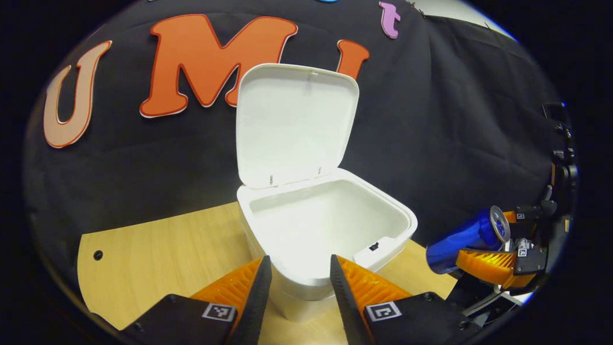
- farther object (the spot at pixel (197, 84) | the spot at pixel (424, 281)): The spot at pixel (424, 281)
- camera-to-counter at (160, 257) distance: 32cm
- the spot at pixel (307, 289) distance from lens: 13cm
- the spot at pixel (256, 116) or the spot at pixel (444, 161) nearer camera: The spot at pixel (256, 116)
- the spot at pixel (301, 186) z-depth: 30cm
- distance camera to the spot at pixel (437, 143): 50cm
